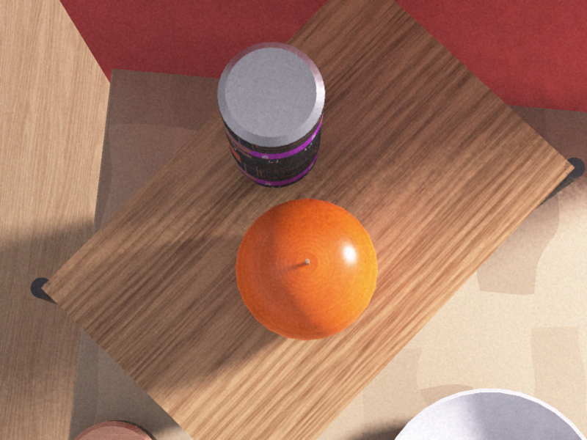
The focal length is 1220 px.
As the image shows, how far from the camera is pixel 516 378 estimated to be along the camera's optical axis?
105.5cm

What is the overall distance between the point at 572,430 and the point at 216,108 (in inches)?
16.24

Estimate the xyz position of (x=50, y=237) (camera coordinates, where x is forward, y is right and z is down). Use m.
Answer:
(1.999, -0.396, 0.028)

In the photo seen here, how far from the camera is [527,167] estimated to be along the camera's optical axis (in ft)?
2.395

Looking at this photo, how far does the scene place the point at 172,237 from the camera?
28.53 inches

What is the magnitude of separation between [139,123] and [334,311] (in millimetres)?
477

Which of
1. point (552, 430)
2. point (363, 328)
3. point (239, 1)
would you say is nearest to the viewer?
point (363, 328)

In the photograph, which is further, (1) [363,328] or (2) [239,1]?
(2) [239,1]

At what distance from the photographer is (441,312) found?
1.063 meters

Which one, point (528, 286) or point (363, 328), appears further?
point (528, 286)

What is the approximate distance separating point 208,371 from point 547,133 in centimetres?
48.9

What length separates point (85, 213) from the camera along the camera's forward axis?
2.004m

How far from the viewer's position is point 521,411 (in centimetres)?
102.5

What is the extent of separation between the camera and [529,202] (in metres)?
0.727

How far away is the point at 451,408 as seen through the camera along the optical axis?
3.352 feet

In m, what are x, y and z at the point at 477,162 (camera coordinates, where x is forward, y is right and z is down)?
(0.731, 0.110, -0.034)

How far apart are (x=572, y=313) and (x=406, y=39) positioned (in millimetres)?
413
